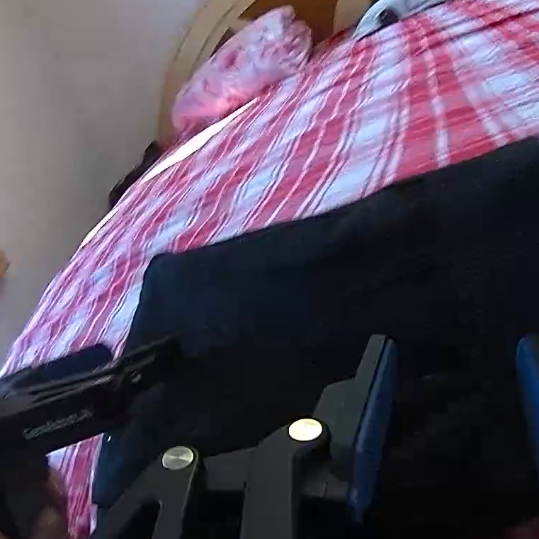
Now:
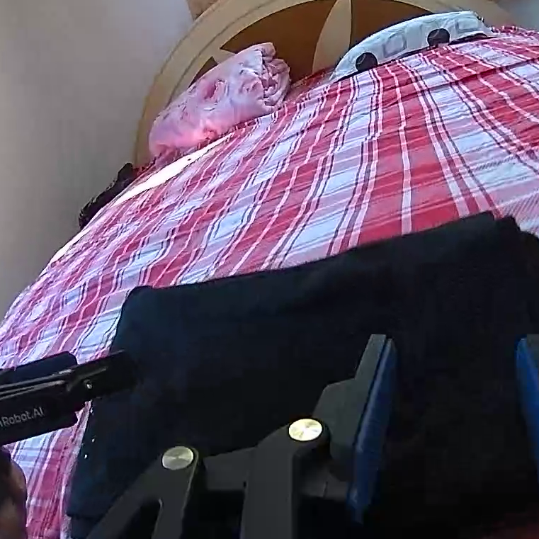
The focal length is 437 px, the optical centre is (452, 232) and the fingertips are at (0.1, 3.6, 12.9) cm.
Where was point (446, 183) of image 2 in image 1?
[483, 123]
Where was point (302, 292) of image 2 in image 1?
[333, 238]
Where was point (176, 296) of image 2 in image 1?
[201, 258]
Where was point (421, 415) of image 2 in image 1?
[453, 385]
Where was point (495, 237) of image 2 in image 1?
out of view
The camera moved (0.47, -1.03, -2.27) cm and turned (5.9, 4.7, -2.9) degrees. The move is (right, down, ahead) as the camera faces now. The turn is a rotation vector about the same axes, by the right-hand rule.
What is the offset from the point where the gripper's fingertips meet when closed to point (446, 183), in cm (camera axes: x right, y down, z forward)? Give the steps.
In image 1: (483, 123)
Lens distortion: too large to triangulate
Depth by eye: about 38.2 cm
Right of the camera = (x - centre x) * depth / focal length = (446 - 452) * 38.2 / 437 = -0.5 cm
Down from the camera = (y - centre y) * depth / focal length = (183 - 232) * 38.2 / 437 = -4.3 cm
From the fingertips = (right, down, depth) - fingertips = (-0.5, -4.3, 38.2) - (0.1, 3.6, 12.9) = (-0.6, -7.9, 25.3) cm
Between the fingers? no
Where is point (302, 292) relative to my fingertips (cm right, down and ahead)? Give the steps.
In image 1: (333, 238)
Lens distortion: too large to triangulate
Depth by eye: about 19.3 cm
Right of the camera: about -7.0 cm
Down from the camera: about 2.8 cm
From the fingertips = (right, down, depth) - fingertips = (-7.0, 2.8, 19.3) - (0.1, 3.6, 12.9) = (-7.1, -0.8, 6.4) cm
Between the fingers? no
